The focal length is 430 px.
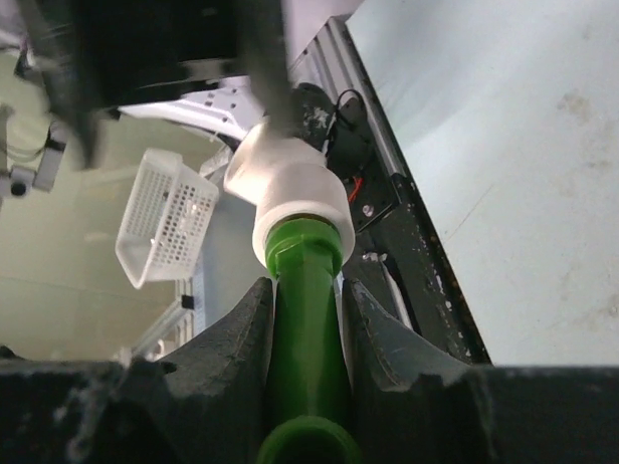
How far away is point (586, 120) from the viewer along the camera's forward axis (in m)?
0.357

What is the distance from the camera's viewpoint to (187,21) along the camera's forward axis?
0.198m

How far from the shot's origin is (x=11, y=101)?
0.809m

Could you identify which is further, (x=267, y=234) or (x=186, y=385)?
(x=267, y=234)

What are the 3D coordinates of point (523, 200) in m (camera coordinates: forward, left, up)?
(0.383, -0.190, 0.028)

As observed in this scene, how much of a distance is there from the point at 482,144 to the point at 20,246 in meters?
1.467

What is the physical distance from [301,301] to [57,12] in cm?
12.3

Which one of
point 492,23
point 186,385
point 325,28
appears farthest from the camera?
point 325,28

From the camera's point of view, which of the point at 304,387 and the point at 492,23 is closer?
the point at 304,387

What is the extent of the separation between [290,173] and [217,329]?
0.261 feet

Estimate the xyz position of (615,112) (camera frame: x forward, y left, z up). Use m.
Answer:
(0.341, -0.245, 0.095)

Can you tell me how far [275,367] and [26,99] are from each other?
92.9 cm

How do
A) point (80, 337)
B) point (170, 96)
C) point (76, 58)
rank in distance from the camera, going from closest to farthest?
point (76, 58) → point (170, 96) → point (80, 337)

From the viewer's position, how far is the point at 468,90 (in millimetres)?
463

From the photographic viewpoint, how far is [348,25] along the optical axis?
684 millimetres

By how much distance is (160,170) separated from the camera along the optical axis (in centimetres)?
107.4

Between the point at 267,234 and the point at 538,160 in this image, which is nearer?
the point at 267,234

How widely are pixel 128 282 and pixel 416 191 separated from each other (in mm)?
1374

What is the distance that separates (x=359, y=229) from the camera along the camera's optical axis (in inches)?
20.78

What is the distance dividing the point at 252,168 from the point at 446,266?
31.8 cm

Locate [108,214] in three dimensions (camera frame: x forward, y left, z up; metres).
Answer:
(1.414, 0.660, 0.058)

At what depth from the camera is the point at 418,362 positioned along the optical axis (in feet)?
0.251

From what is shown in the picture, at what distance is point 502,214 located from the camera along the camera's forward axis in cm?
39.4
